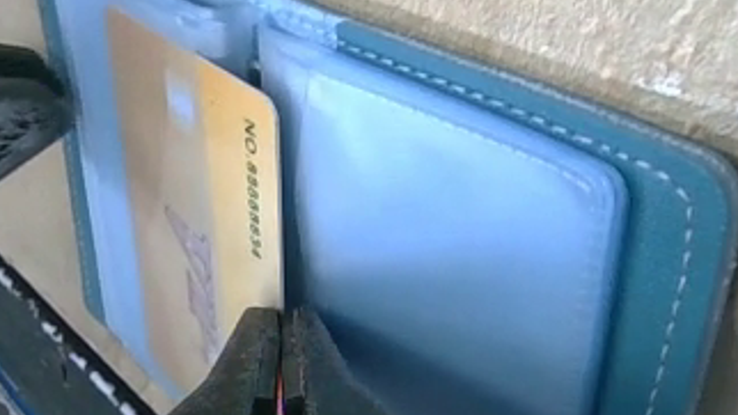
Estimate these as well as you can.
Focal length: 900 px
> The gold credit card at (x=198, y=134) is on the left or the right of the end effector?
I'd say left.
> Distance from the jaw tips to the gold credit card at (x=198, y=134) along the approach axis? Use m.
Around 0.027 m forward.
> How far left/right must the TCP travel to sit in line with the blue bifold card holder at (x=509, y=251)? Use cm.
For the blue bifold card holder at (x=509, y=251): 2.8 cm right.
